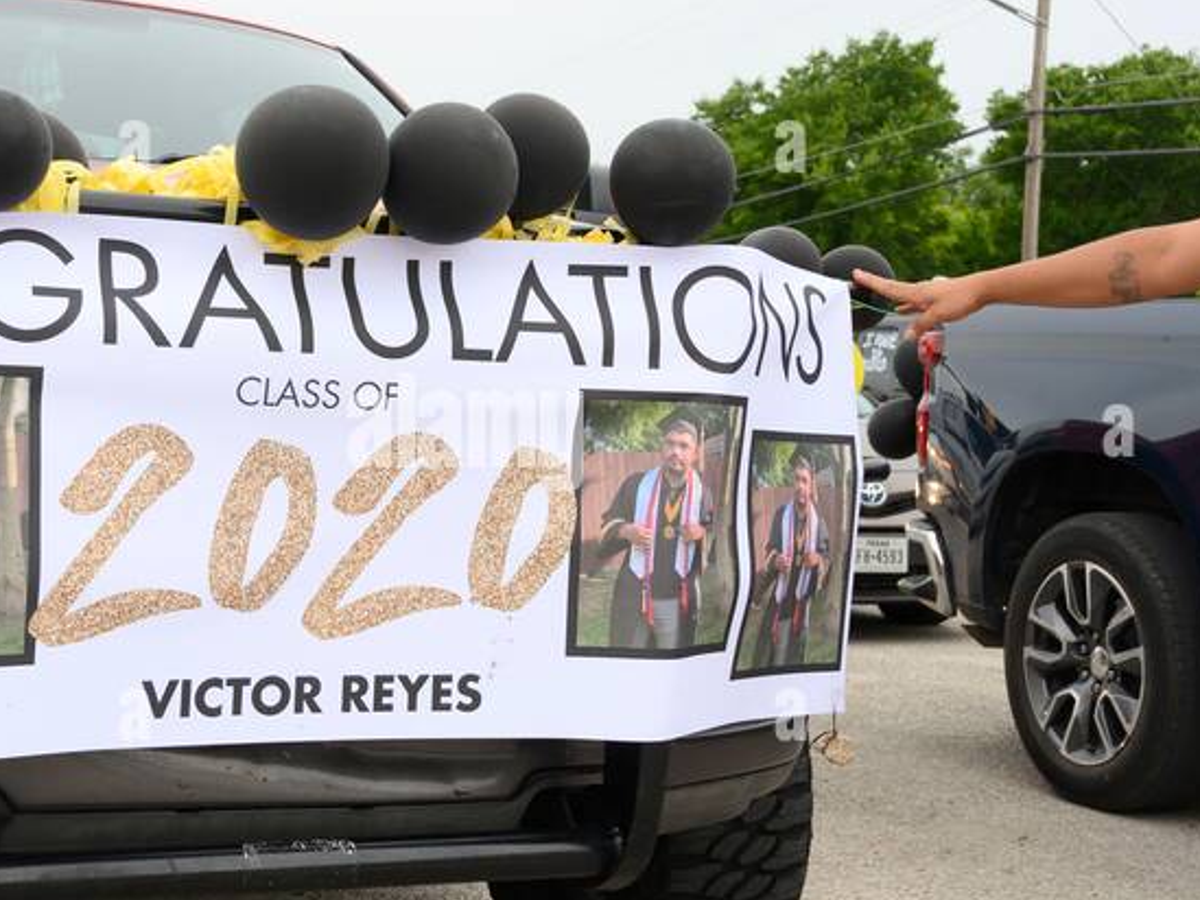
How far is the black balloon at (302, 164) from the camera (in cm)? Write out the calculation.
Edges: (311, 86), (311, 242)
Real size ≈ 19.0 cm
Apparent size = 242 − 86 = 156 px
Focal length ≈ 2020 px
Depth = focal length × real size ÷ apparent size = 2020 × 19.0 ÷ 156 = 246.0 cm
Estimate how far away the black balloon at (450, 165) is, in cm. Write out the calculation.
Edges: (450, 102), (450, 245)
Real size ≈ 17.9 cm
Apparent size = 245 − 102 = 143 px
Depth = focal length × real size ÷ apparent size = 2020 × 17.9 ÷ 143 = 252.9 cm
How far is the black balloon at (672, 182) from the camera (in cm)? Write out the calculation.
Edges: (608, 182), (737, 182)
Real size ≈ 17.7 cm
Apparent size = 737 − 608 = 129 px
Depth = focal length × real size ÷ apparent size = 2020 × 17.7 ÷ 129 = 277.2 cm
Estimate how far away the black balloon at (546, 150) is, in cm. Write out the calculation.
Edges: (532, 94), (555, 215)
Real size ≈ 16.4 cm
Apparent size = √((555 − 532)² + (215 − 94)²) = 123 px
Depth = focal length × real size ÷ apparent size = 2020 × 16.4 ÷ 123 = 269.3 cm
